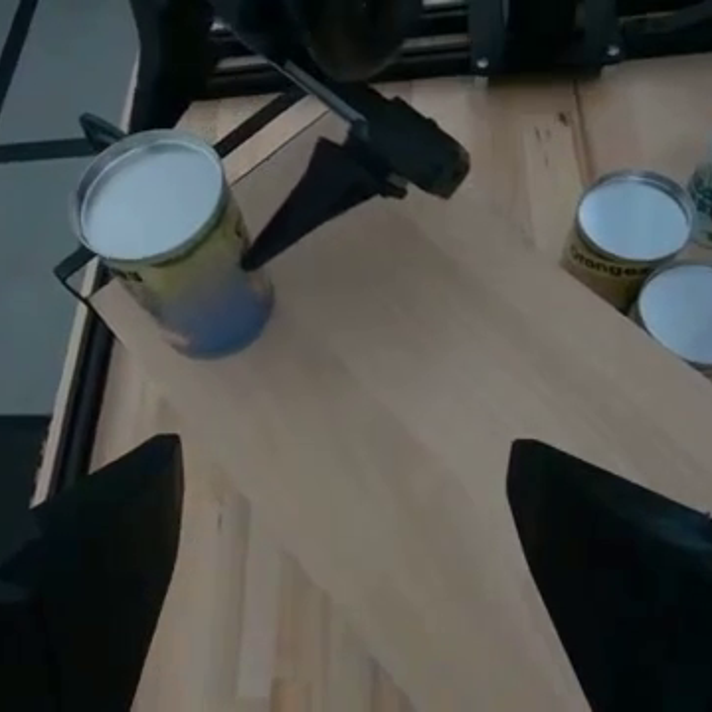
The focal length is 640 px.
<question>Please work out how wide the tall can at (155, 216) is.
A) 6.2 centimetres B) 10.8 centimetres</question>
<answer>A)</answer>
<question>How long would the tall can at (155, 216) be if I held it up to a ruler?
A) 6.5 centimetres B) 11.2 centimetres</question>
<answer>B)</answer>
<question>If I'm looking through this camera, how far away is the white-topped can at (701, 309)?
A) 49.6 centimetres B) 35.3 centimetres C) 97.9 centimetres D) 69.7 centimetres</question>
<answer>B)</answer>
